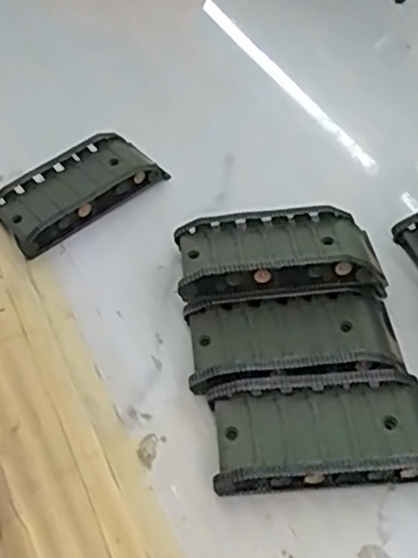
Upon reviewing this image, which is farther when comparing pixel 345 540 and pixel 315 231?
pixel 315 231

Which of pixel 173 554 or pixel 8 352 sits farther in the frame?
pixel 8 352

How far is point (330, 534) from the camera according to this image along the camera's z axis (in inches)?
11.07

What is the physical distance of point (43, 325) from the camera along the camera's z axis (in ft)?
1.104

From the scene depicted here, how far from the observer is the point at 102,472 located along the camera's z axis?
0.291 metres

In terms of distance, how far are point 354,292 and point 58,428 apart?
14.9cm

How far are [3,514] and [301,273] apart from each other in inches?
6.39

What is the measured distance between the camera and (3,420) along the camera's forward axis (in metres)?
0.302

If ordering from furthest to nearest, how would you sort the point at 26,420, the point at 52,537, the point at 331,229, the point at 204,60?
the point at 204,60 > the point at 331,229 > the point at 26,420 > the point at 52,537

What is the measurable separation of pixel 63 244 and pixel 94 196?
0.102 ft

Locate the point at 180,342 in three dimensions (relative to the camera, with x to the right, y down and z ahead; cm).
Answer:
(-1.4, 3.0, 33.8)

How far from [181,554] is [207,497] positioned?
0.024 metres

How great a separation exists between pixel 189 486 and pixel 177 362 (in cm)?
5.9

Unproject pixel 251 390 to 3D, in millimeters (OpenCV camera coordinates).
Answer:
(18, 47, 303)

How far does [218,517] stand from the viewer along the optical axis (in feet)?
0.941

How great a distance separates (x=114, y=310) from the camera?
0.348 metres

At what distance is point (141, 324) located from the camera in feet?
1.126

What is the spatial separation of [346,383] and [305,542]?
66 mm

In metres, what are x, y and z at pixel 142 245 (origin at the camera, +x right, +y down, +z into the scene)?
(-0.037, -0.019, 0.377)

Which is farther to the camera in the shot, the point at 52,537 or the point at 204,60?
the point at 204,60

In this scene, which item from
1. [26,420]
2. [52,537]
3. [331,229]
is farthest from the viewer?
[331,229]

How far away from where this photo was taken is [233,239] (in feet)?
1.132

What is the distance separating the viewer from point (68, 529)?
10.78 inches
